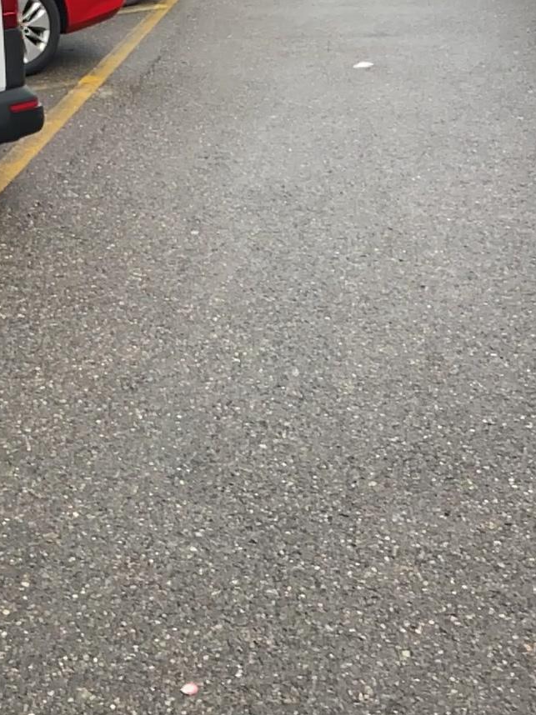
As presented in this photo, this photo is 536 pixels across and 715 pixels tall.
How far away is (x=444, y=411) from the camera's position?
3.58 meters

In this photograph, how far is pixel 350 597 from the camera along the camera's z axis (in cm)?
276

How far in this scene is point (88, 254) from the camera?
184 inches

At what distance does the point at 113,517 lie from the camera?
3.06m

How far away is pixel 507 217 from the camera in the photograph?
498cm

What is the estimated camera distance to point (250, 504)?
10.2 feet

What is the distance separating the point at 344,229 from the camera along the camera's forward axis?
15.9 feet

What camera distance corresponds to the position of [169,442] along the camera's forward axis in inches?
134

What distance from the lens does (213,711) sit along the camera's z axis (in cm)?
243
